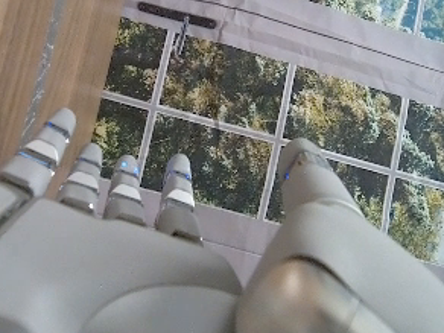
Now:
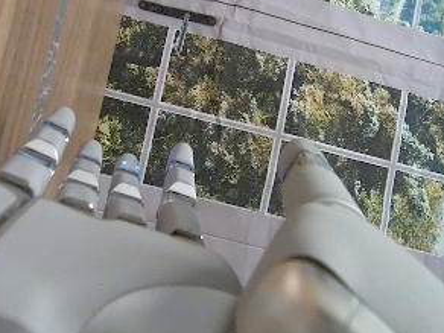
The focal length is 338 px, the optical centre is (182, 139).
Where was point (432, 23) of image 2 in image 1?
[434, 30]
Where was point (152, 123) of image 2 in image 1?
[150, 126]
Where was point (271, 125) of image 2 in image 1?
[270, 130]
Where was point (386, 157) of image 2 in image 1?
[387, 164]
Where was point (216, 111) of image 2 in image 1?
[215, 115]
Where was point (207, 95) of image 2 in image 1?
[206, 98]
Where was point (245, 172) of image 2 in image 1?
[243, 177]
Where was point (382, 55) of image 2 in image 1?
[383, 61]
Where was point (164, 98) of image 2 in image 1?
[163, 101]
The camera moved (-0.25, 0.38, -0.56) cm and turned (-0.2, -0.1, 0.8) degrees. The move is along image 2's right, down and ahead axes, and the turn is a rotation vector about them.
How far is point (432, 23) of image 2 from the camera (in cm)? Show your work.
Same point in image 1: (434, 30)
Lens distortion: small, but non-square pixels can throw off triangulation
Estimated depth ~ 57.5 cm
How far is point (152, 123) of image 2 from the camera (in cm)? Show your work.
Same point in image 1: (150, 126)
Lens distortion: small
Without the rotation = (150, 126) rotated by (0.2, 0.1, -0.8) degrees = (150, 125)
Parallax in x = 150 - 152 = -2 px, too small to triangulate
Estimated depth ~ 52.7 cm
